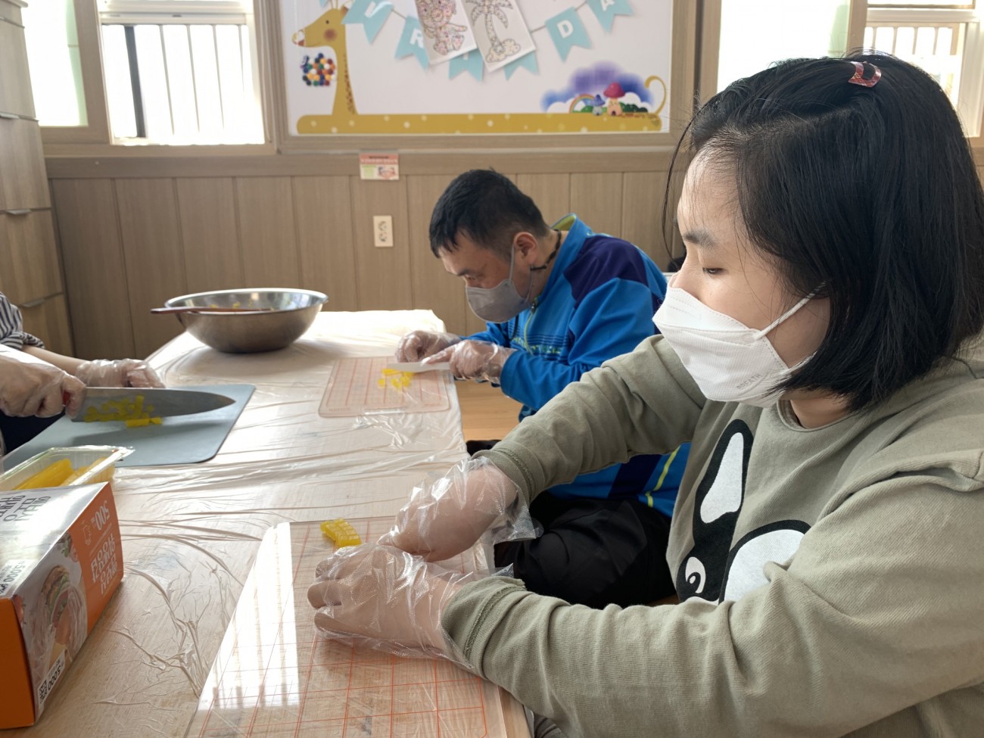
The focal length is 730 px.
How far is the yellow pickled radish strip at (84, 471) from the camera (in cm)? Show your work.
Opposite edges: (63, 482), (113, 474)
True span ≈ 5.6 cm
Span in the image = sqrt((113 - 63)^2 + (482 - 474)^2) = 51 px
Depth = focal length * true span / span in the image = 730 * 5.6 / 51 = 80.2 cm
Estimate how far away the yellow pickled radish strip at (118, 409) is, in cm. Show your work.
Opposite edges: (84, 422), (153, 415)
True span ≈ 10.4 cm
Span in the image = sqrt((153 - 84)^2 + (422 - 415)^2) = 69 px
Depth = focal length * true span / span in the image = 730 * 10.4 / 69 = 110.0 cm
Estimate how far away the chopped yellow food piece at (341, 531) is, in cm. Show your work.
Opposite edges: (322, 534), (358, 534)
True span ≈ 3.6 cm
Span in the image = 358 - 322 = 36 px
Depth = focal length * true span / span in the image = 730 * 3.6 / 36 = 73.0 cm
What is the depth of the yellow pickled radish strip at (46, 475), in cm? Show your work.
Opposite edges: (18, 489), (69, 459)
True span ≈ 6.3 cm
Span in the image = sqrt((69 - 18)^2 + (489 - 459)^2) = 59 px
Depth = focal length * true span / span in the image = 730 * 6.3 / 59 = 77.9 cm
